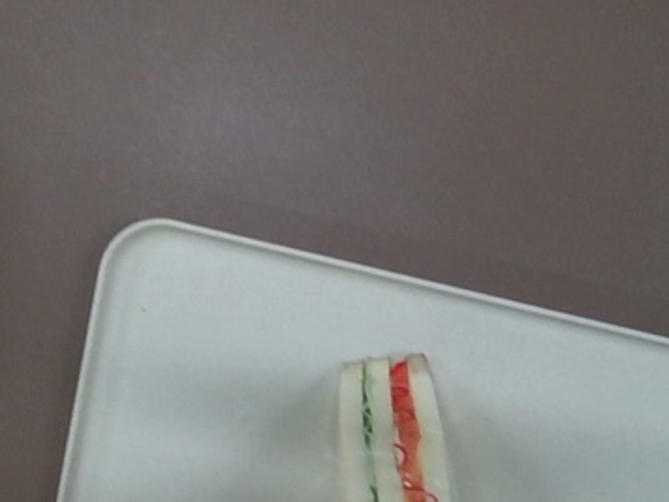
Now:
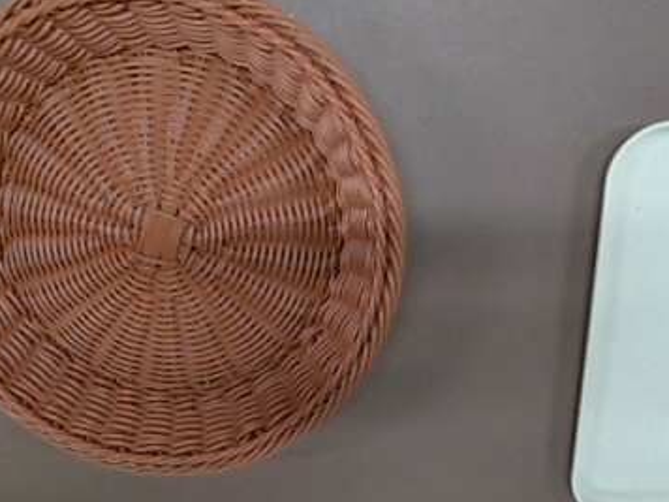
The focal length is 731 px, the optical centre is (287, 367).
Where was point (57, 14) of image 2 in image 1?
out of view
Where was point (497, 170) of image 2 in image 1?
[0, 230]
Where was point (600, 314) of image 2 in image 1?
[93, 419]
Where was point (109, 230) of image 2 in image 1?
out of view
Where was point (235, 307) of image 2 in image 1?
out of view
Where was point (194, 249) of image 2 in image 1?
out of view
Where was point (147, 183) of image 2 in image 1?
out of view
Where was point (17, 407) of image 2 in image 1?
out of view
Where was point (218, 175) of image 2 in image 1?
out of view
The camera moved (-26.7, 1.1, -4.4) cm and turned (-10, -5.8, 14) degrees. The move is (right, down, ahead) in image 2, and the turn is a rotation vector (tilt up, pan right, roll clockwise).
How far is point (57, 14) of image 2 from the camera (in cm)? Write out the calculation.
In image 1: out of view, so can't triangulate
Depth by eye ≈ 38.2 cm
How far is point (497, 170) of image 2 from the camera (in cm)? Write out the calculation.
In image 1: (0, 230)
Lens distortion: small
Without the rotation = (0, 230) rotated by (10, 5.8, -14) degrees = (32, 168)
Disparity in x = 32 − 497 = -465 px
Pixels from centre = 32 − 287 = -255 px
Depth = (focal length × move right − pixels from centre × move ahead) / disparity = (731 × (-26.7) − (-255) × (-4.4)) / (-465) = (-19517.7 − 1122) / (-465) = -20639.7 / (-465) = 44.4 cm
